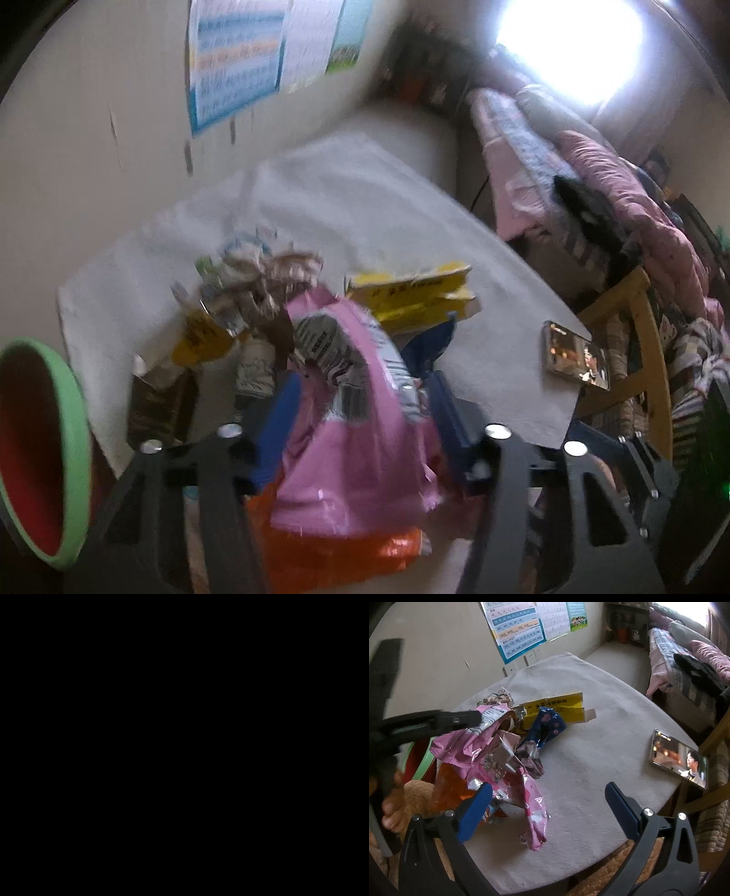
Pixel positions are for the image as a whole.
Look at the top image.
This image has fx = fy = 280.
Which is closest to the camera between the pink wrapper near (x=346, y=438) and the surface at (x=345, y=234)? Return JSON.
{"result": "pink wrapper near (x=346, y=438)"}
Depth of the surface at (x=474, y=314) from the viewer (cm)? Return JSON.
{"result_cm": 27.9}
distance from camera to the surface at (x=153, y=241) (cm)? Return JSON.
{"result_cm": 24.8}
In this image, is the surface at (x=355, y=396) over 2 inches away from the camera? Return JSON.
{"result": true}
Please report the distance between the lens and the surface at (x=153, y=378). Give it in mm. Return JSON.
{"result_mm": 164}
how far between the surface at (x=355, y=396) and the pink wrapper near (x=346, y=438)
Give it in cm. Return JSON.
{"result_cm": 1.9}
